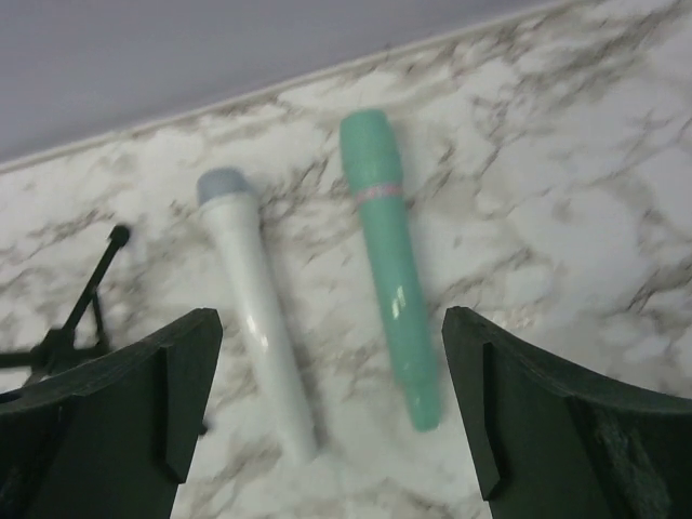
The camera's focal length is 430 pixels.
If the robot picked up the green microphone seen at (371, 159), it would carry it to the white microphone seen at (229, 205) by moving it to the left in the frame.
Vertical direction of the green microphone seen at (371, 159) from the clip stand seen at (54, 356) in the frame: up
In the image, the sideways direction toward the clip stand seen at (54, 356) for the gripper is left.
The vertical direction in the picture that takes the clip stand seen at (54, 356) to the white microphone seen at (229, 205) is up.
